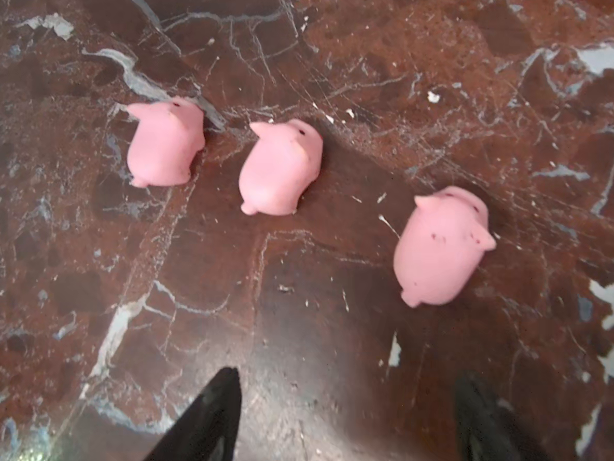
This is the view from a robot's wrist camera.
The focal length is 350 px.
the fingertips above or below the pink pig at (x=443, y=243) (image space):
Below.
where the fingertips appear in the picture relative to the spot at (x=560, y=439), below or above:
Above.
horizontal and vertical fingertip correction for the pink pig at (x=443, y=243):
4 centimeters to the right / 1 centimeter up.
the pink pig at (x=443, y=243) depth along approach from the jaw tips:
5 centimeters.
